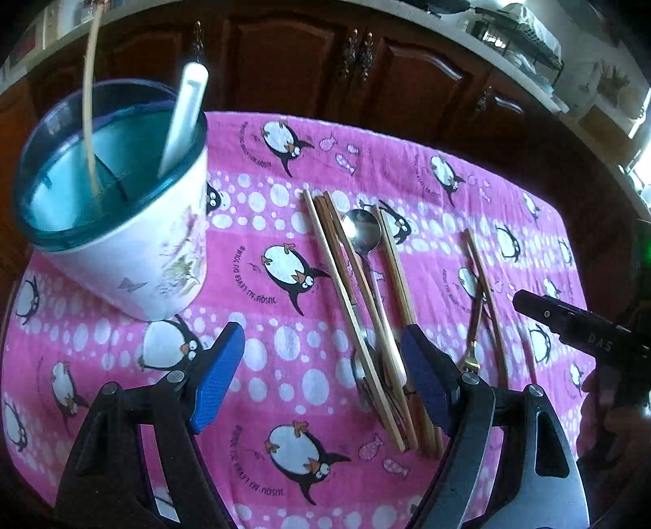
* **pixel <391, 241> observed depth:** 228 millimetres
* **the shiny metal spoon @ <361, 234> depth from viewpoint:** 224 millimetres
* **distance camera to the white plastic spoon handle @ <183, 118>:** 96 millimetres
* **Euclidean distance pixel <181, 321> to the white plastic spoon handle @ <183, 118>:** 133 millimetres
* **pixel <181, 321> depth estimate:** 158 millimetres
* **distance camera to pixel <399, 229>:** 244 millimetres
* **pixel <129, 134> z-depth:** 111 millimetres
